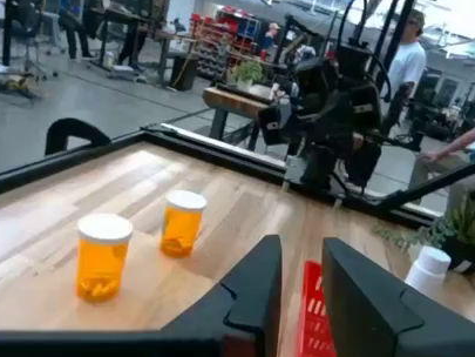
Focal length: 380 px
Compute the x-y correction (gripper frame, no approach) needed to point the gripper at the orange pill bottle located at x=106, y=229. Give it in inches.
Shift 5.9 in left and 3.3 in down.
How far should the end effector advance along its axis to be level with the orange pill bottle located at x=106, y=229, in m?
About 0.192 m.
